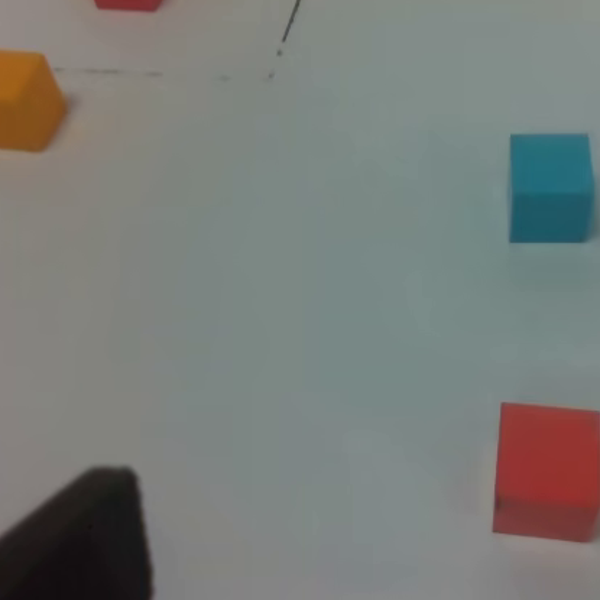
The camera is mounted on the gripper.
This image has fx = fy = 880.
Question: Which way must the camera pan, right or left, for the orange cube @ (7, 94) to leave the frame without ever passing the middle?
Answer: Right.

Question: If the camera were pointing due south, would the orange cube @ (7, 94) be west or east of the small matte red cube @ (548, 474)?
Answer: East.

Question: Scanning the photo from top to bottom, which of the blue cube @ (551, 164) or the small matte red cube @ (548, 474) would you reach first?
Answer: The blue cube.

Question: Seen through the front of a slide of this image, which side holds the small matte red cube @ (548, 474), left or right?
Answer: Right.

